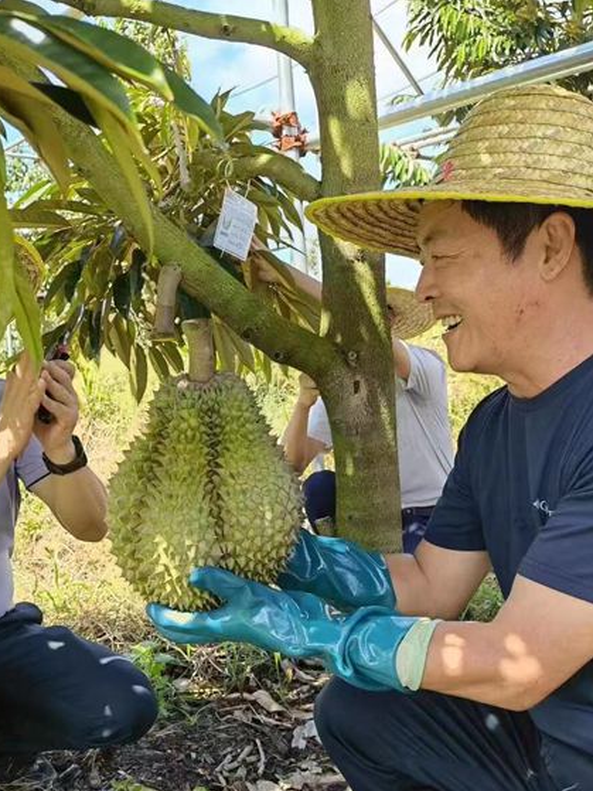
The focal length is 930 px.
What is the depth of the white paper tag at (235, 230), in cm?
159.9
